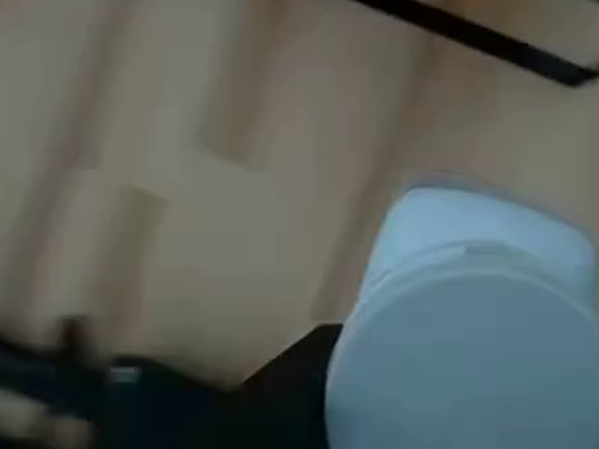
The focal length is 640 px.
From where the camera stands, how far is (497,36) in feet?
0.997

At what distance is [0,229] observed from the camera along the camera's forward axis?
0.362m

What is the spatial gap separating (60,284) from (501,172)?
0.239 meters

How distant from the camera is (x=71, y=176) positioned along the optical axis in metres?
0.352

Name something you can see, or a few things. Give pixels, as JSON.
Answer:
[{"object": "clear-white medicine bottle", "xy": [479, 402]}]

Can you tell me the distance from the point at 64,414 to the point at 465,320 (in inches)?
12.75

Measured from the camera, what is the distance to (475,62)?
308 millimetres

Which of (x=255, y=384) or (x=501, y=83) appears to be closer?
(x=255, y=384)

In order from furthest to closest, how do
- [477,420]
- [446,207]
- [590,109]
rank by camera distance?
[590,109] > [446,207] > [477,420]

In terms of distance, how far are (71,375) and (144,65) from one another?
164mm

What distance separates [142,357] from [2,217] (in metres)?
0.102

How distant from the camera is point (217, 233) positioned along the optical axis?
34.2 cm

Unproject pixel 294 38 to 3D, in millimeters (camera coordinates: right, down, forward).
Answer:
(-1, -92, 323)

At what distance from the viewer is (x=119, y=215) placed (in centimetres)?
35.0

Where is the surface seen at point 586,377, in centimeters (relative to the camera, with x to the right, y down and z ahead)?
(3.6, 1.9, 7.5)

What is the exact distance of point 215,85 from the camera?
0.333 m

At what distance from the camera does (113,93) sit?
1.123ft

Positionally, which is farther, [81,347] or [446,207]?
[81,347]
